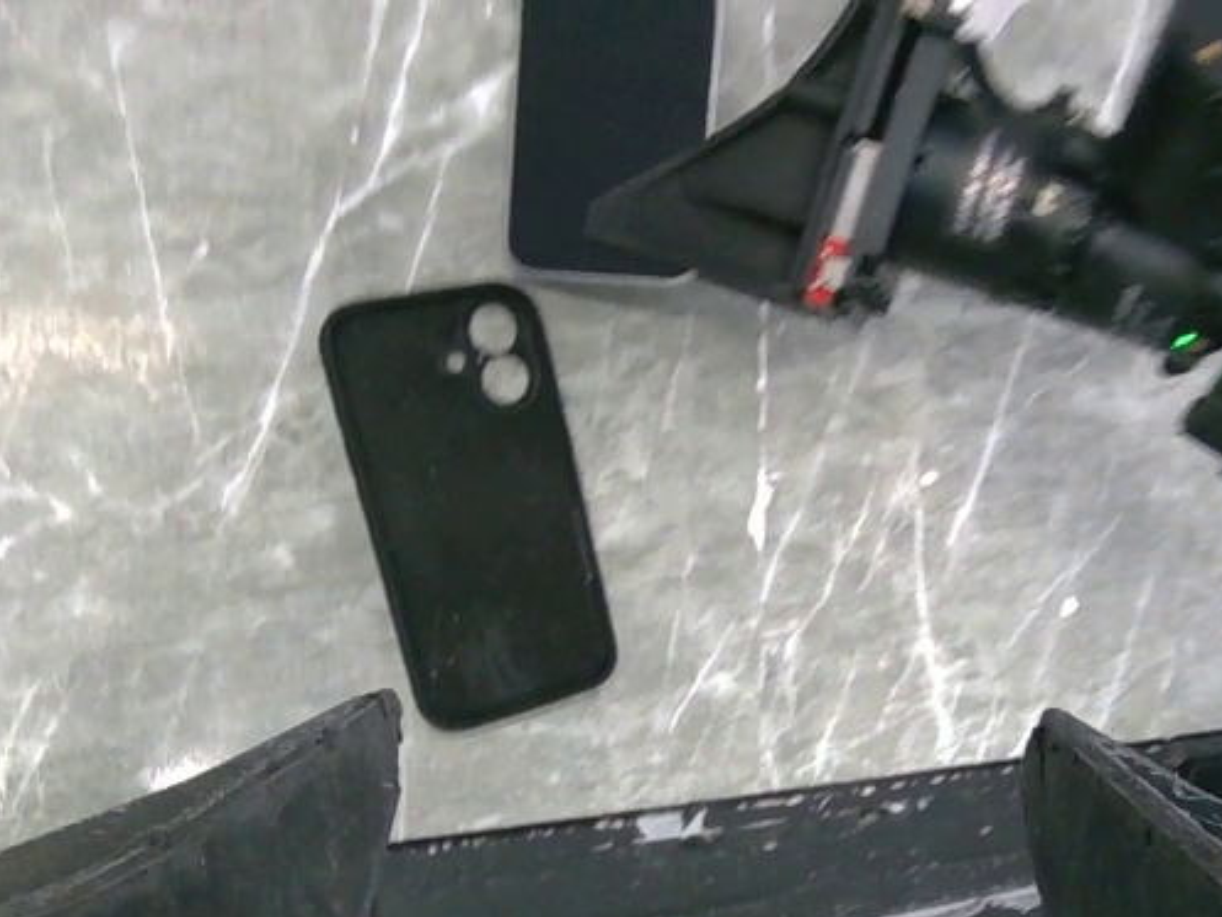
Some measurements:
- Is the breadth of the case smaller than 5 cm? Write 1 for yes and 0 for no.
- 0
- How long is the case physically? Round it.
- 15 cm
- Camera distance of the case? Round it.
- 38 cm
